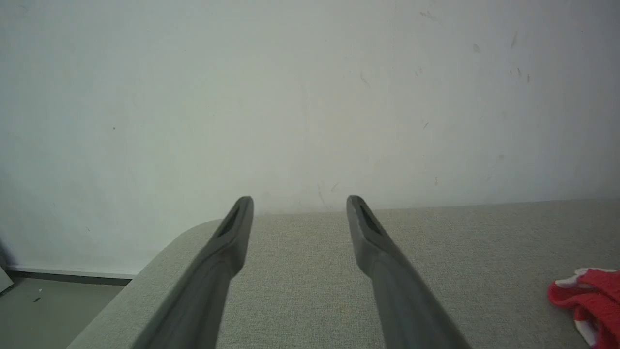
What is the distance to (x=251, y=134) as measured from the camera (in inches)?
21.54

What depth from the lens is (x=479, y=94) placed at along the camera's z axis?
0.444 metres

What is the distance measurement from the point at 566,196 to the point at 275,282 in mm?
650

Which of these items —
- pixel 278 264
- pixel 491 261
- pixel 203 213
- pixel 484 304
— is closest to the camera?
pixel 484 304

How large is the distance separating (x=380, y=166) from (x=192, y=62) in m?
0.466

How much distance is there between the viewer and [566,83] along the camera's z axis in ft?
1.351

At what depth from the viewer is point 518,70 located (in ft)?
1.369

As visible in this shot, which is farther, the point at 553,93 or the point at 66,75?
the point at 66,75

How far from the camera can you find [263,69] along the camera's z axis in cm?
48.3

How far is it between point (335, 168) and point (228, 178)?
275 mm

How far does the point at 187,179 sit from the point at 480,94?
2.277 feet

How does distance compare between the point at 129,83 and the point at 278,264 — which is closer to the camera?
the point at 278,264

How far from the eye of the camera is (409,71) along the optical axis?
1.463ft

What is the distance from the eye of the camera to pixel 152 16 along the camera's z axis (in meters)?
0.472

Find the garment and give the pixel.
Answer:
(588, 297)

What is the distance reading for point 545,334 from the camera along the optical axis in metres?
0.186

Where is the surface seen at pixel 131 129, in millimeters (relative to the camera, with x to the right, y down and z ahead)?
(-441, -94, 586)

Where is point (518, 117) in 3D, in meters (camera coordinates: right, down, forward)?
(0.411, -0.097, 0.450)
